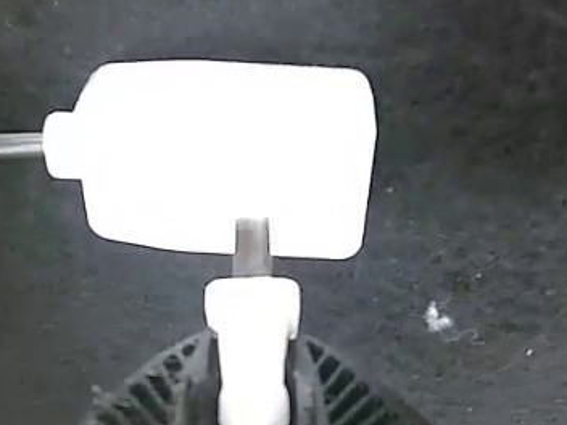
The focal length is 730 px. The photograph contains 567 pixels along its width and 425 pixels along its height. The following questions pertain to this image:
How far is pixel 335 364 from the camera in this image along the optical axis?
12.3cm

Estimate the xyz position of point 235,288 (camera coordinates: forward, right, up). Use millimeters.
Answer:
(128, -8, -13)

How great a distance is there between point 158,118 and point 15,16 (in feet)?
0.093

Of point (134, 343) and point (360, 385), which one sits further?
point (134, 343)

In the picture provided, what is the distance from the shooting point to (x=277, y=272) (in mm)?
165

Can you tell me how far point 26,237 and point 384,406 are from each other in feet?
0.291

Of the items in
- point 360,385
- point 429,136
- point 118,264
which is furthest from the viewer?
point 118,264

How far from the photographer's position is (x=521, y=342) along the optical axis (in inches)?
7.12

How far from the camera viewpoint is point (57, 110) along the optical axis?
13.6 cm

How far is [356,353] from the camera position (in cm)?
18.5

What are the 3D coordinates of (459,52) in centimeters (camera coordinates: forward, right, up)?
(12.7, 3.0, 2.7)

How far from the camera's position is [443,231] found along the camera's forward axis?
155 millimetres

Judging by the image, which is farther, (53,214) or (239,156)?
(53,214)

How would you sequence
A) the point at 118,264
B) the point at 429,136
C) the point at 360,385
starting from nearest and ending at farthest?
the point at 360,385 → the point at 429,136 → the point at 118,264

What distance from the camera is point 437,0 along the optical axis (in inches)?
4.75

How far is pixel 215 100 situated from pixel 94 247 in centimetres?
5.3

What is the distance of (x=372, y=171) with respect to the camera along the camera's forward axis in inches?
5.69

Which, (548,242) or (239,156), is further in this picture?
(548,242)

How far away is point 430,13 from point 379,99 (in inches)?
0.71

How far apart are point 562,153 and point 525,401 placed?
0.284ft

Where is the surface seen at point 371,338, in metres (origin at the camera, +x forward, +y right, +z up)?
(0.180, 0.022, -0.032)

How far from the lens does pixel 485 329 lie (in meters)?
0.177

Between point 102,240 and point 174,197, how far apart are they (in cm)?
3.7
